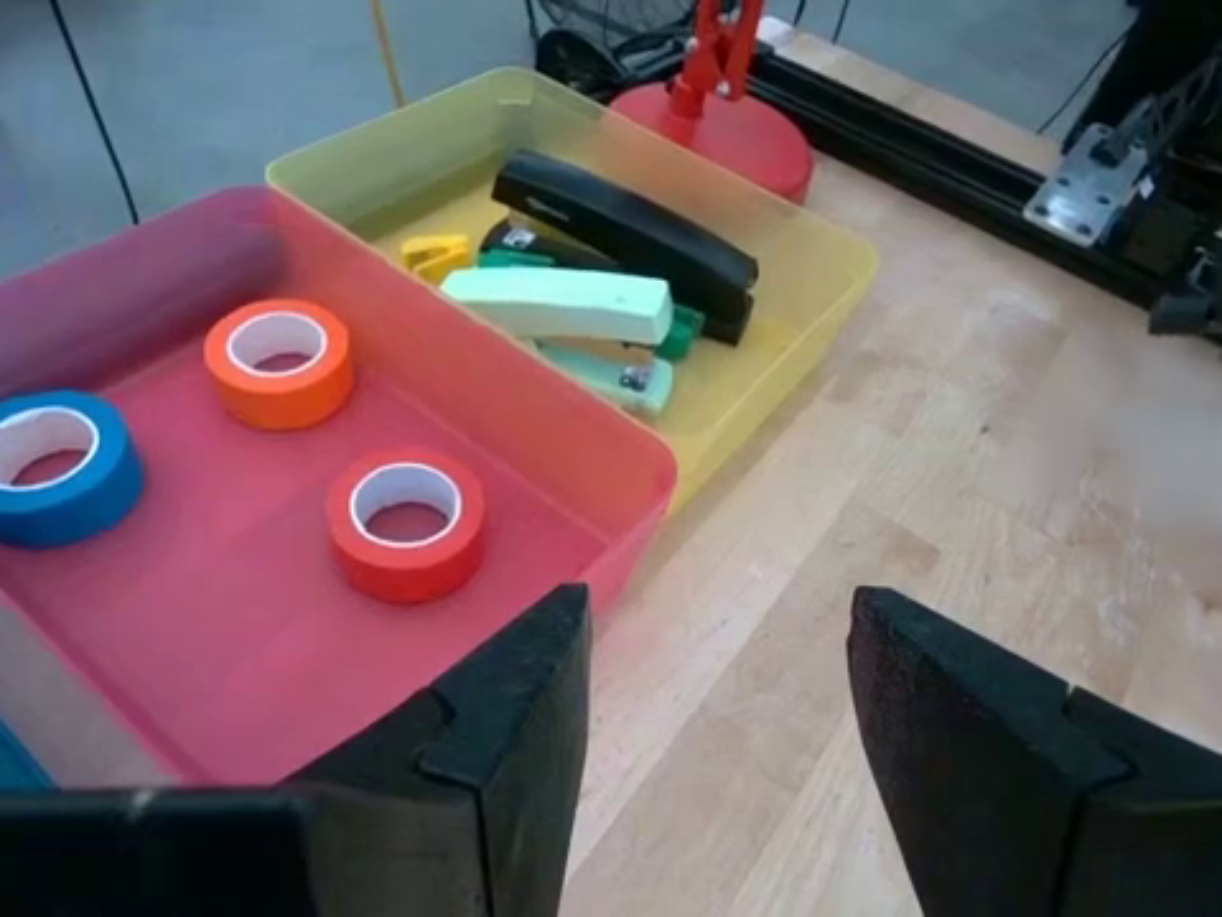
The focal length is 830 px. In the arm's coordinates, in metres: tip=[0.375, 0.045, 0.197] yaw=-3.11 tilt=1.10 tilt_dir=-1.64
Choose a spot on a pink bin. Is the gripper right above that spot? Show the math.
Pink bin: at (199, 610)
Where the gripper would land: below the picture
Gap right in the picture: about -0.144 m
Gap up in the picture: about 0.113 m
Picture right, in the arm's axes = (cos(yaw), sin(yaw)) = (cos(-3.11), sin(-3.11)) = (-1.000, -0.032)
Picture up, in the arm's axes = (-sin(yaw), cos(yaw)) = (0.032, -1.000)
Move = gap right * picture right + gap up * picture up = -0.144 * (-1.000, -0.032) + 0.113 * (0.032, -1.000) = (0.148, -0.108) m
Goal = tip + move = (0.375, 0.045) + (0.148, -0.108) = (0.523, -0.063) m
Length of the move = sqrt(0.148^2 + (-0.108)^2) = 0.183 m
Lined up (within 0.02 m)? 0.183 >= 0.02, so no
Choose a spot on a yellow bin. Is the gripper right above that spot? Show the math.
Yellow bin: at (395, 177)
Where the gripper would land: below the picture
Gap right in the picture: about -0.117 m
Gap up in the picture: about 0.370 m
Picture right, in the arm's axes = (cos(yaw), sin(yaw)) = (cos(-3.11), sin(-3.11)) = (-1.000, -0.032)
Picture up, in the arm's axes = (-sin(yaw), cos(yaw)) = (0.032, -1.000)
Move = gap right * picture right + gap up * picture up = -0.117 * (-1.000, -0.032) + 0.370 * (0.032, -1.000) = (0.129, -0.366) m
Goal = tip + move = (0.375, 0.045) + (0.129, -0.366) = (0.504, -0.321) m
Length of the move = sqrt(0.129^2 + (-0.366)^2) = 0.388 m
Lined up (within 0.02 m)? 0.388 >= 0.02, so no
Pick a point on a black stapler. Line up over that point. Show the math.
Black stapler: at (663, 245)
Where the gripper would land: below the picture
Gap right in the picture: about 0.030 m
Gap up in the picture: about 0.312 m
Picture right, in the arm's axes = (cos(yaw), sin(yaw)) = (cos(-3.11), sin(-3.11)) = (-1.000, -0.032)
Picture up, in the arm's axes = (-sin(yaw), cos(yaw)) = (0.032, -1.000)
Move = gap right * picture right + gap up * picture up = 0.030 * (-1.000, -0.032) + 0.312 * (0.032, -1.000) = (-0.020, -0.313) m
Goal = tip + move = (0.375, 0.045) + (-0.020, -0.313) = (0.355, -0.268) m
Length of the move = sqrt((-0.020)^2 + (-0.313)^2) = 0.314 m
Lined up before the move (within 0.02 m)? 0.314 >= 0.02, so no
